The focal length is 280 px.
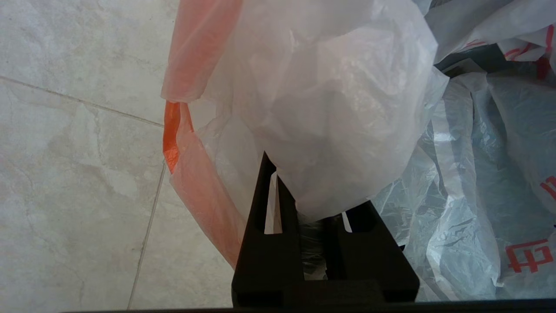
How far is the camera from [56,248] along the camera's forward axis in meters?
0.375

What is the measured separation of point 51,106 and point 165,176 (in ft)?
0.467

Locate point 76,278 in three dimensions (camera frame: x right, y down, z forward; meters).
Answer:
(-0.283, 0.166, 0.393)

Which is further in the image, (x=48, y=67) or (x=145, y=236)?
(x=145, y=236)

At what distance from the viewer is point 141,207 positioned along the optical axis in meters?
0.361

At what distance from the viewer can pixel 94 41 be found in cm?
28.9

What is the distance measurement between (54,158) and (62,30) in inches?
5.73

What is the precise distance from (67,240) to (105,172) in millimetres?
120

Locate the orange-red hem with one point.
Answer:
[191, 191]

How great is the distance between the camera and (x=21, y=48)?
28.8 centimetres

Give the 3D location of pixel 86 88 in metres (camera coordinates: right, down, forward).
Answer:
(-0.208, -0.077, 0.305)

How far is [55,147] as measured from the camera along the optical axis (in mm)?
327

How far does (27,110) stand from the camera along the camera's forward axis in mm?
310

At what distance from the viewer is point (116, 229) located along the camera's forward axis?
37.1 centimetres

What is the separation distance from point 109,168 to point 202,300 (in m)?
0.236

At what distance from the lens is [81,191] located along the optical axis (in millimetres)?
348

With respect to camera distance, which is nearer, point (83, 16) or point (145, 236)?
point (83, 16)
